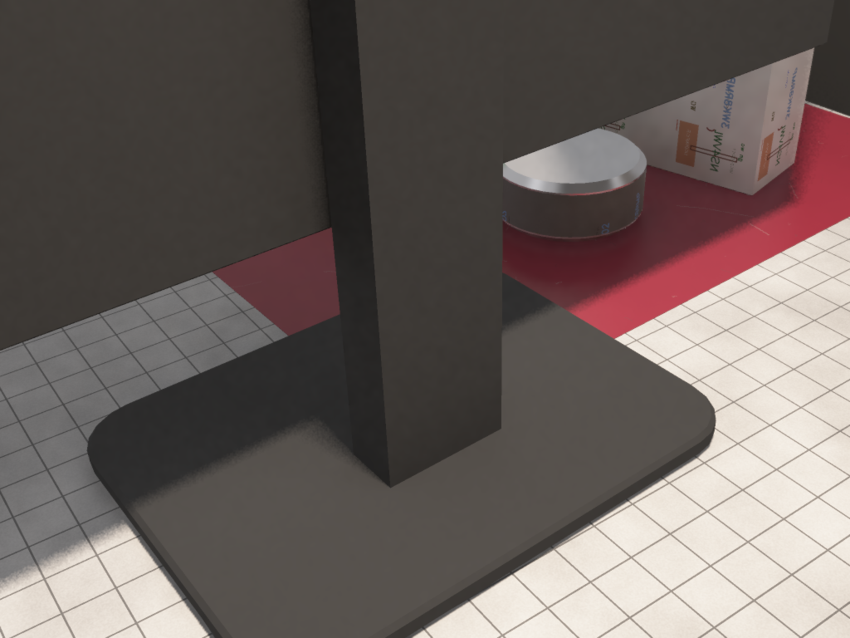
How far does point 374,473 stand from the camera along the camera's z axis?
1.306 feet

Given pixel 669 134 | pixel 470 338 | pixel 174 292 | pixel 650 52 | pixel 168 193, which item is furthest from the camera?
pixel 669 134

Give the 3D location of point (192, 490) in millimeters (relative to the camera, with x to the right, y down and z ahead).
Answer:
(-88, 65, 394)

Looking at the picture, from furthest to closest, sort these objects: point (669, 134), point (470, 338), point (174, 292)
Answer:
point (669, 134) > point (174, 292) > point (470, 338)

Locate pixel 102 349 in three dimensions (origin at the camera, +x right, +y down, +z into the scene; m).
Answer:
(-0.154, 0.014, 0.494)

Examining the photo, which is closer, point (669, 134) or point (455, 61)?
point (455, 61)

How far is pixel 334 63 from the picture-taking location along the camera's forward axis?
1.023 feet

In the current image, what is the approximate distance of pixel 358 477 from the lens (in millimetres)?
397

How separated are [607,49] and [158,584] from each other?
26.0 centimetres

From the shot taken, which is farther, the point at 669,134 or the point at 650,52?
the point at 669,134

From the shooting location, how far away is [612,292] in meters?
0.519

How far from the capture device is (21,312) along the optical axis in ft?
0.977

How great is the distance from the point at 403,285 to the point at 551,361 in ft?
0.415

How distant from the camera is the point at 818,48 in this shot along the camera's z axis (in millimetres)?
1008

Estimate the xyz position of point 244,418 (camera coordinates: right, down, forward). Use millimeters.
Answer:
(-75, 41, 430)

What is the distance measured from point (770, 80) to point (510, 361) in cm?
23.6

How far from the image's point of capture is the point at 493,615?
352 mm

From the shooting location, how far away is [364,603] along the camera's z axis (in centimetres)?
34.5

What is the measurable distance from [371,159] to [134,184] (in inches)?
2.79

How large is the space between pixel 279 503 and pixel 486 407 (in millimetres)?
87

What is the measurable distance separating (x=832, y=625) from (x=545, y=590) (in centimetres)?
9.5

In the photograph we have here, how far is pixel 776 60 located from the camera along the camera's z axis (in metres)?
0.471
